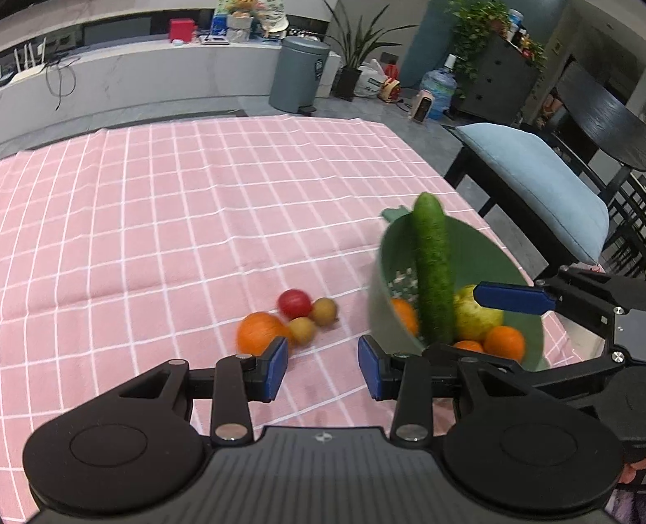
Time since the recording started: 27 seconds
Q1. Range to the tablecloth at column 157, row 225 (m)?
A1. ~0.301 m

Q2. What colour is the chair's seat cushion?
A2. The seat cushion is light blue.

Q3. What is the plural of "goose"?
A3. The plural of "goose" is "geese".

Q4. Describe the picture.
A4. Black gripper jaws with blue tips reach over a table with a checked cloth, where some fruit lies beside a bowl of produce, with a chair and potted plants behind.

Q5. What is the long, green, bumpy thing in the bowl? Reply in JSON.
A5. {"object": "cucumber"}

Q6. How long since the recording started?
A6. The recording started 27 seconds ago.

